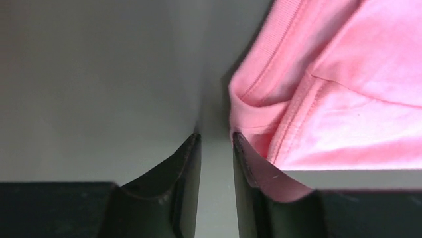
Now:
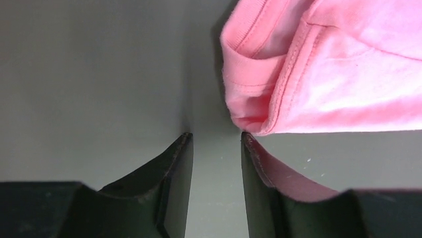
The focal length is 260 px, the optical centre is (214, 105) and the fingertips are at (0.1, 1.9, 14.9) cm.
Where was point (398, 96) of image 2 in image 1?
[401, 137]
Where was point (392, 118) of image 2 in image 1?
[394, 158]
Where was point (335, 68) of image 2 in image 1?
[337, 117]
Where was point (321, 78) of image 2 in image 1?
[323, 125]
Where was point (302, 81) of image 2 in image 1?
[302, 128]
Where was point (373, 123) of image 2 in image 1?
[376, 162]
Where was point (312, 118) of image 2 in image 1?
[314, 157]
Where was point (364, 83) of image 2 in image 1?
[366, 128]
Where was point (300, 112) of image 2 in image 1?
[300, 153]
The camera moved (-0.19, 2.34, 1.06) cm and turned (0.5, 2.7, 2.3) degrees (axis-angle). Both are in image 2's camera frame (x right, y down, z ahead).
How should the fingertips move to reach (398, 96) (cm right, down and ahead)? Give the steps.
Same point in image 1: (401, 137)
Lens distortion: small
With the camera's turn undone = (401, 137) rotated by (-0.5, -2.7, -2.3) degrees = (384, 131)
Shift in y = 131 - 96 = 35 px
Pixels from centre = 131 - 105 = 26 px
Depth = (focal length * move down - pixels from centre * move ahead) / shift = (260 * 2.34 - 26 * 1.06) / 35 = (608.4 - 27.56) / 35 = 580.84 / 35 = 16.6 cm
Right of the camera ~ 11.9 cm
Down from the camera ~ -0.6 cm
From the fingertips = (right, down, depth) - fingertips = (11.9, -0.6, 16.6) - (0.1, 1.9, 14.9) = (11.8, -2.5, 1.7) cm
Would the fingertips close on that exact spot? no
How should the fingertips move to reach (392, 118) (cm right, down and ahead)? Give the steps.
Same point in image 1: (394, 158)
Lens distortion: small
With the camera's turn undone = (394, 158) rotated by (-0.5, -2.7, -2.3) degrees = (379, 152)
Shift in y = 152 - 118 = 34 px
Pixels from centre = 152 - 105 = 47 px
Depth = (focal length * move down - pixels from centre * move ahead) / shift = (260 * 2.34 - 47 * 1.06) / 34 = (608.4 - 49.82) / 34 = 558.58 / 34 = 16.4 cm
Right of the camera ~ 11.4 cm
Down from the camera ~ 0.8 cm
From the fingertips = (right, down, depth) - fingertips = (11.4, 0.8, 16.4) - (0.1, 1.9, 14.9) = (11.3, -1.1, 1.5) cm
Would the fingertips close on that exact spot? no
